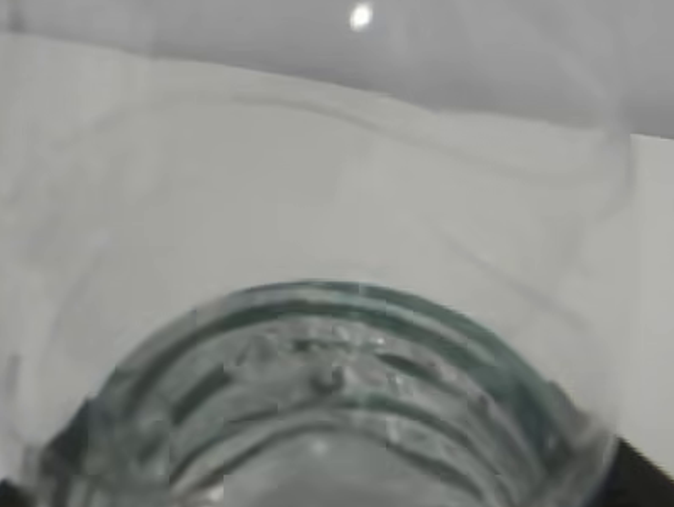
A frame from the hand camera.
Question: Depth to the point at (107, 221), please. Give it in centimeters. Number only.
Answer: 30.2

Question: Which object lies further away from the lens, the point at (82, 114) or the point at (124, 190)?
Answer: point at (82, 114)

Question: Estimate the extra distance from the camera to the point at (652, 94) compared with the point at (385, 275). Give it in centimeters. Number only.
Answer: 9.0

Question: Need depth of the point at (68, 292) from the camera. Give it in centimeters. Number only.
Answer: 26.8

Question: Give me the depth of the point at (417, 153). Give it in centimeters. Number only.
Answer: 33.5

